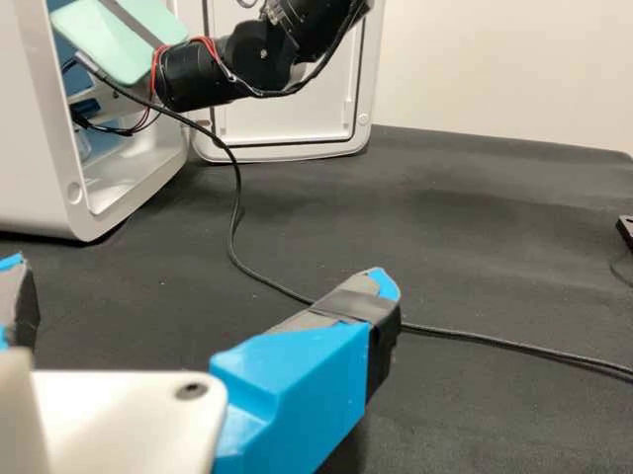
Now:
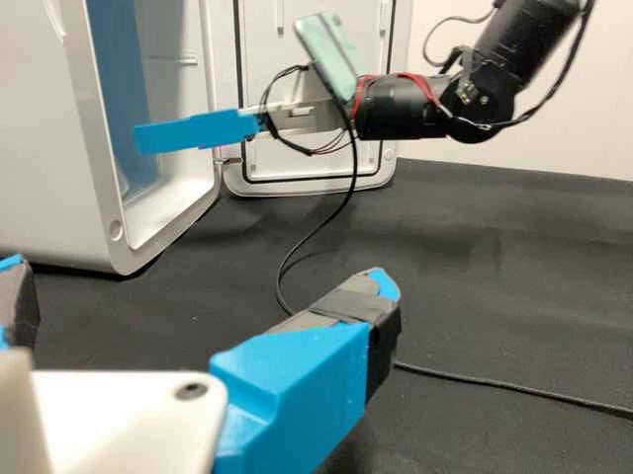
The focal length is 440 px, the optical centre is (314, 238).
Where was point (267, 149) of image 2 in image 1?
[237, 112]
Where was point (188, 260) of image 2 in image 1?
[155, 226]
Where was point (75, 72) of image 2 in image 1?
[23, 16]
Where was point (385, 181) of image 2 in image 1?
[359, 147]
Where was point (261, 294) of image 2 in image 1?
[234, 260]
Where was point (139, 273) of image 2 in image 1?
[102, 239]
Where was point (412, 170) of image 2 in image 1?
[387, 136]
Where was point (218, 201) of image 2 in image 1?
[186, 167]
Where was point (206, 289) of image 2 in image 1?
[175, 255]
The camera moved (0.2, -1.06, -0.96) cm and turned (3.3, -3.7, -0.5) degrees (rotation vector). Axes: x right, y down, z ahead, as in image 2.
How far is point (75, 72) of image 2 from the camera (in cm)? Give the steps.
Match in image 1: (23, 16)
Lens distortion: too large to triangulate
Estimated depth ≈ 33.2 cm
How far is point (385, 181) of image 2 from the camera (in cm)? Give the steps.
Match in image 1: (359, 147)
Lens distortion: small
Corrected for the turn = (359, 147) rotated by (-3.3, 3.7, 0.5) degrees = (388, 173)
Shift in y = 173 − 181 = -8 px, too small to triangulate
Estimated depth ≈ 69.5 cm
